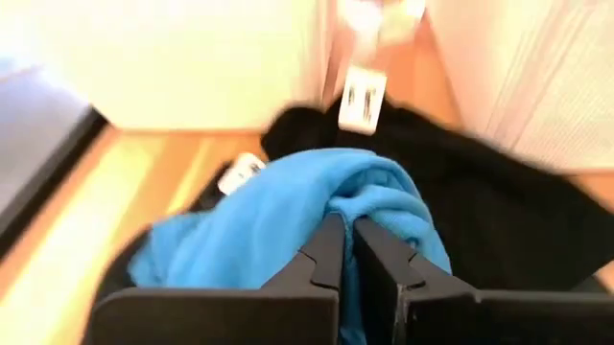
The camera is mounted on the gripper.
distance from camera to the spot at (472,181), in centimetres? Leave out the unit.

25.3

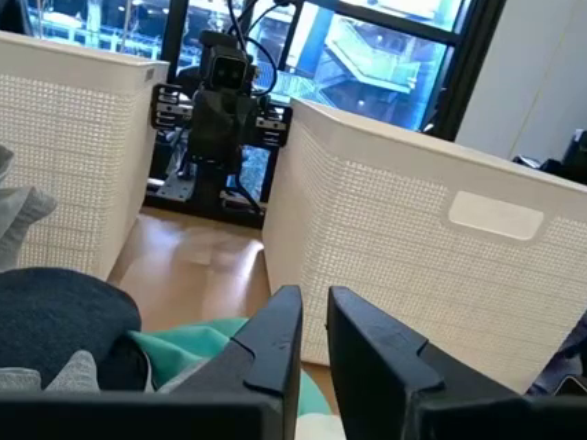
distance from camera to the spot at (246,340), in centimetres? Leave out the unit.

7.4

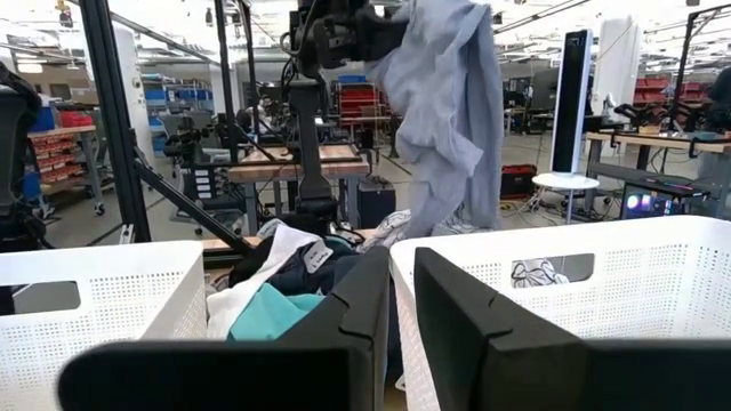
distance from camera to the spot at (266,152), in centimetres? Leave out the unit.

248.2

